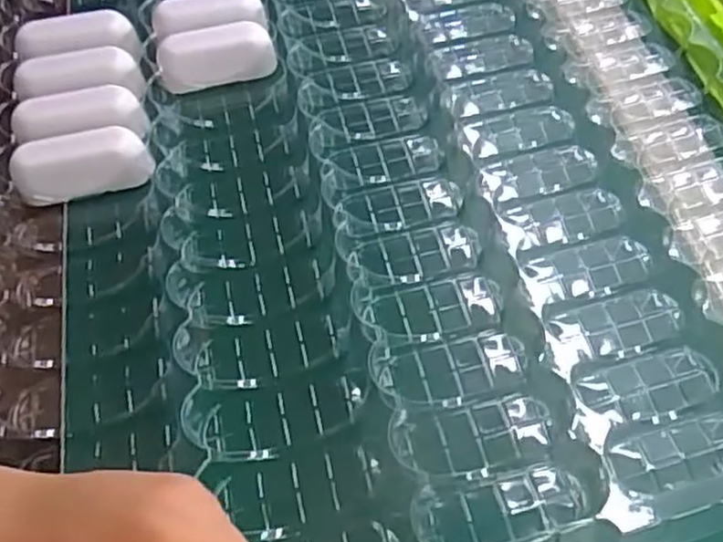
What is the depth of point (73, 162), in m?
0.35
